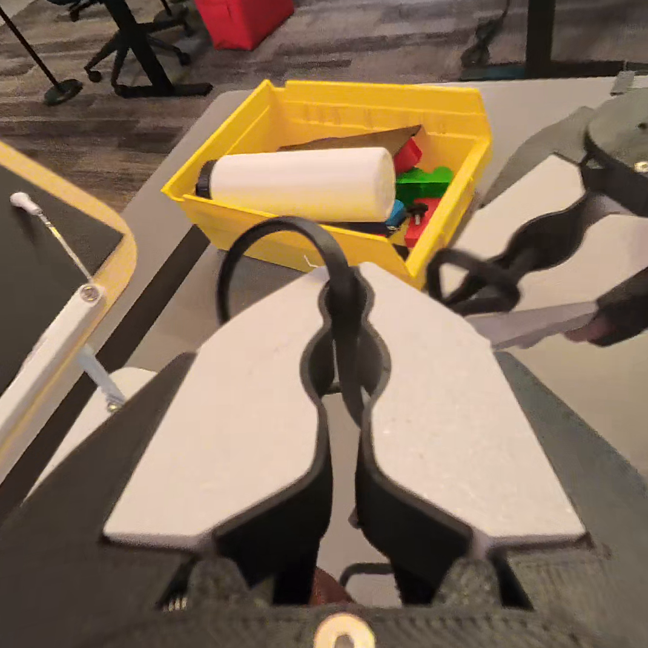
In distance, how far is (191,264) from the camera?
24.08 inches

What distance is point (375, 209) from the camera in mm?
470

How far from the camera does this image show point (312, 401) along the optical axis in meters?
0.08

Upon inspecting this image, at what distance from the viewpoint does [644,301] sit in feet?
0.60

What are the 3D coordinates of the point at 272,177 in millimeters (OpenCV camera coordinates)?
(-52, -150, 497)

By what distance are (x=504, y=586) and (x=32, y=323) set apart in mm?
354

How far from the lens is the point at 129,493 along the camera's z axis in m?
0.07

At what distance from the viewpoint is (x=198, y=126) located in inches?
32.26

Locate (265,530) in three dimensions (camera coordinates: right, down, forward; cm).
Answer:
(-0.8, 2.8, 6.8)

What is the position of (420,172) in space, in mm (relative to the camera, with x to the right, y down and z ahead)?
(109, -170, 534)

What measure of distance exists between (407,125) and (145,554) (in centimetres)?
55.8

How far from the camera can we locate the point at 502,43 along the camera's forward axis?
193.5 centimetres

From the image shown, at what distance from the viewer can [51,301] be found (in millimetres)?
346

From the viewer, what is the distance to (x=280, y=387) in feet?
0.28
